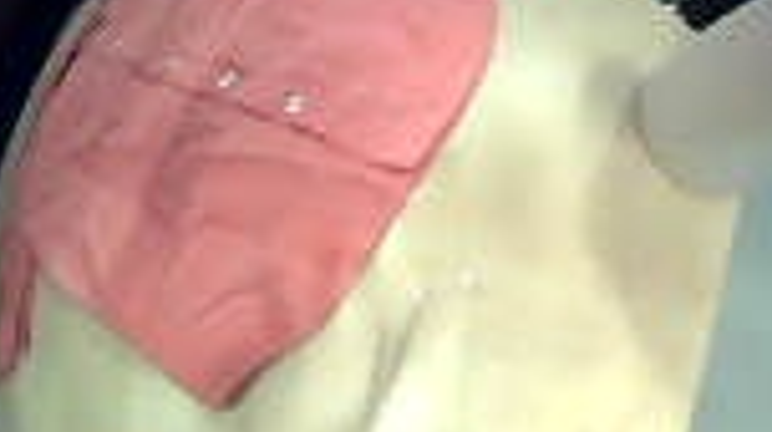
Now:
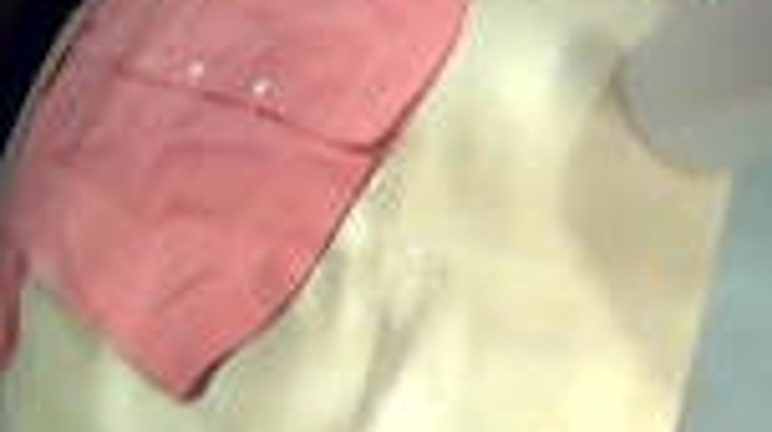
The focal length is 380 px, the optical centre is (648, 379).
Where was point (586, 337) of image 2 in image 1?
[604, 351]
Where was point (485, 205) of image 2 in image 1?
[511, 226]
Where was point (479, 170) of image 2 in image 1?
[506, 192]
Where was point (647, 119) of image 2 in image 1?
[662, 144]
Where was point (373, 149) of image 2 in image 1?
[412, 170]
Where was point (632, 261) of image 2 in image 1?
[646, 279]
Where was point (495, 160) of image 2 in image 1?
[520, 182]
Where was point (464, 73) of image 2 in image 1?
[490, 97]
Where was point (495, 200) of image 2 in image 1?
[520, 221]
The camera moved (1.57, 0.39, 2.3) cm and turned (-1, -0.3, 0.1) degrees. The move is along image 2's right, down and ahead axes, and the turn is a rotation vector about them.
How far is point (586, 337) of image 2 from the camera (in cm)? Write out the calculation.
Same point in image 1: (604, 351)
Lens distortion: small
Corrected for the turn = (604, 351) rotated by (1, 0.3, -0.1) degrees = (606, 344)
Disparity in x = 606 - 586 = 20 px
Pixels from centre = 606 - 648 = -42 px
Depth = (focal length × move right - pixels from centre × move ahead) / disparity = (380 × 1.57 - (-42) × 2.3) / 20 = (596.6 - (-96.6)) / 20 = 693.2 / 20 = 34.7 cm
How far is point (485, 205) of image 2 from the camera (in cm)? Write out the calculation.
Same point in image 1: (511, 226)
Lens distortion: too large to triangulate
Depth by eye ≈ 27.0 cm
